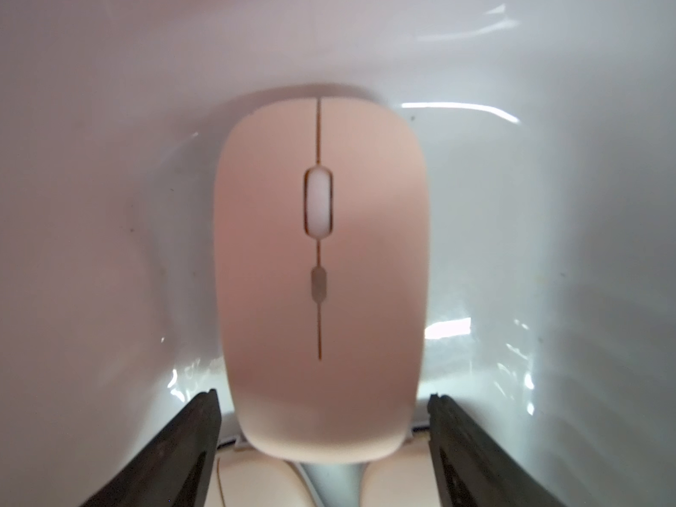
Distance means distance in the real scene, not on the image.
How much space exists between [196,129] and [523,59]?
0.304ft

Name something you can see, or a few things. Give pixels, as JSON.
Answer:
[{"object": "pink mouse", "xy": [275, 263]}, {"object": "white box", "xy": [61, 197]}]

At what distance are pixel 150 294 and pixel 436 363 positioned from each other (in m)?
0.106

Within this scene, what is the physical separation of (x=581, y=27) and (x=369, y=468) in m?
0.143

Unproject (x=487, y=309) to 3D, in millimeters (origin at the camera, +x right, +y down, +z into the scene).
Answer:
(51, 18, 102)

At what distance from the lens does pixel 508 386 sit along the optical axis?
111 millimetres

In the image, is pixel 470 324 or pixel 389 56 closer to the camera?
pixel 389 56

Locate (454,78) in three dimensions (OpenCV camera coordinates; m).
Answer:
(0.031, -0.044, 0.078)

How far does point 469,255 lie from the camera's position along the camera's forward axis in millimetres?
96

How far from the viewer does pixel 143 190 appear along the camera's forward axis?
91 mm

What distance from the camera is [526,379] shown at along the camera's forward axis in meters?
0.110

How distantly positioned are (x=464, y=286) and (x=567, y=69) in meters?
0.062

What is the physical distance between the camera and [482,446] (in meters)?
0.071

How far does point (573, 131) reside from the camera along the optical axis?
0.081m

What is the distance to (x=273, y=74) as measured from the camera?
0.263 feet

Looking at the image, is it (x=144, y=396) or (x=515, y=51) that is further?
(x=144, y=396)

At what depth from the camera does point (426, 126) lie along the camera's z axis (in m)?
0.083

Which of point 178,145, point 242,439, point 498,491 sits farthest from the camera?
point 242,439
